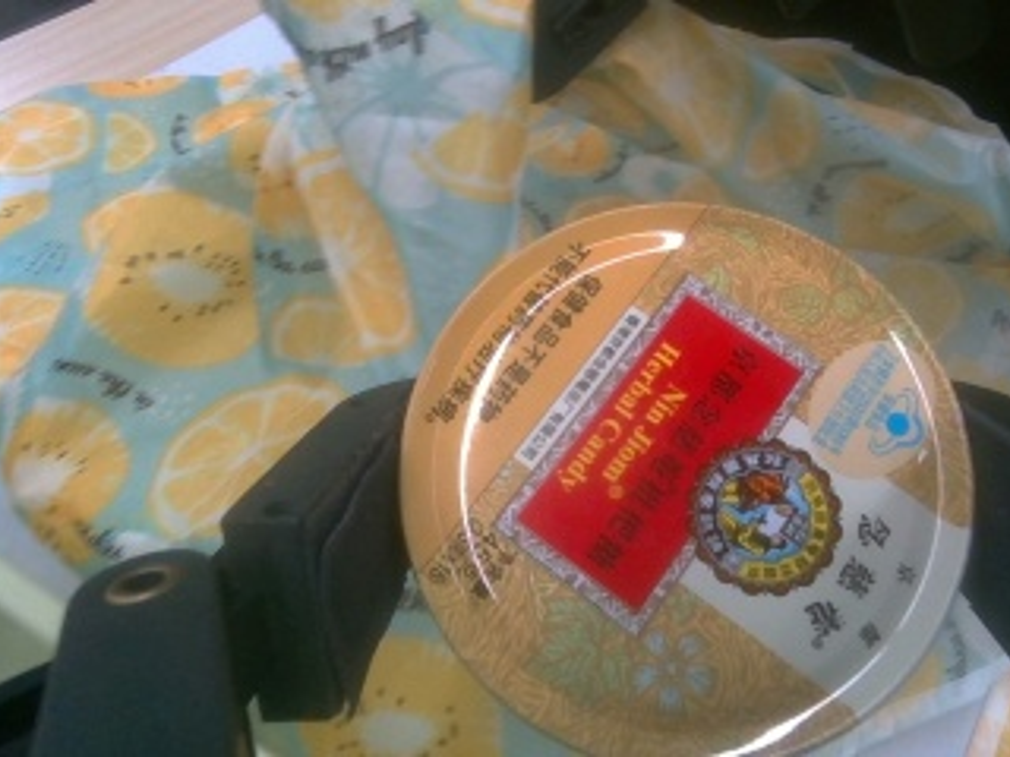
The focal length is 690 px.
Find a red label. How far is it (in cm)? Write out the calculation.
Position in the image: (695, 402)
Endpoints: (576, 566), (741, 331)
Apparent span = √((741 - 576)² + (566 - 331)²) = 287 px
Real span ≈ 3.0 cm
Distance = focal length · real span / apparent span = 690 · 3.0 / 287 = 7.2 cm
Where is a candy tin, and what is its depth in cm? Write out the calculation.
Position in the image: (686, 490)
Endpoints: (402, 479), (970, 479)
Apparent span = 970 - 402 = 568 px
Real span ≈ 5.9 cm
Distance = focal length · real span / apparent span = 690 · 5.9 / 568 = 7.2 cm
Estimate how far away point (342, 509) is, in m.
0.065
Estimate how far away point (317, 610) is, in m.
0.061
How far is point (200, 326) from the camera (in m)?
0.250
